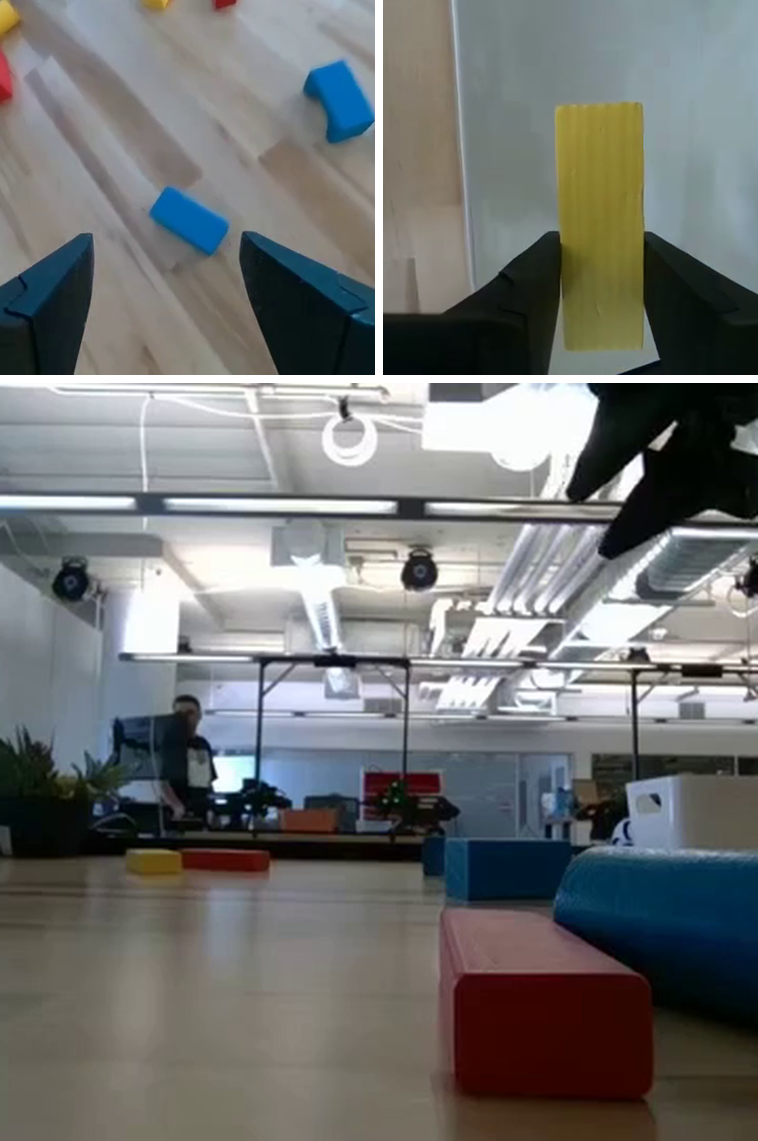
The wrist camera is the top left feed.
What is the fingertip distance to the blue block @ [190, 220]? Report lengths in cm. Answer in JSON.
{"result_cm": 17.0}
